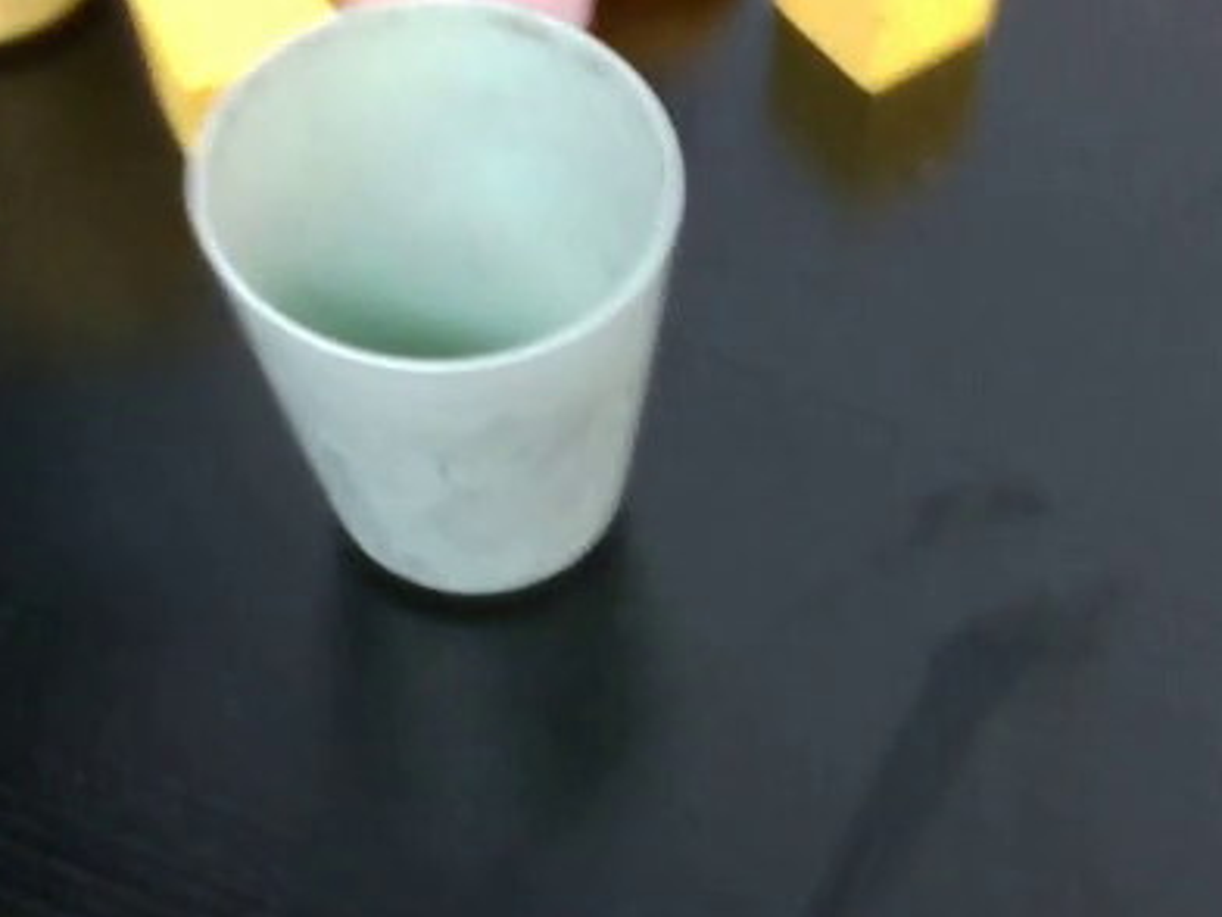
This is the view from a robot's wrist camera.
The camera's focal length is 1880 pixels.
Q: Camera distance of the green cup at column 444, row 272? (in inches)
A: 14.5 inches
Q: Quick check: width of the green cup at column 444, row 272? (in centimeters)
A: 7.6 centimeters
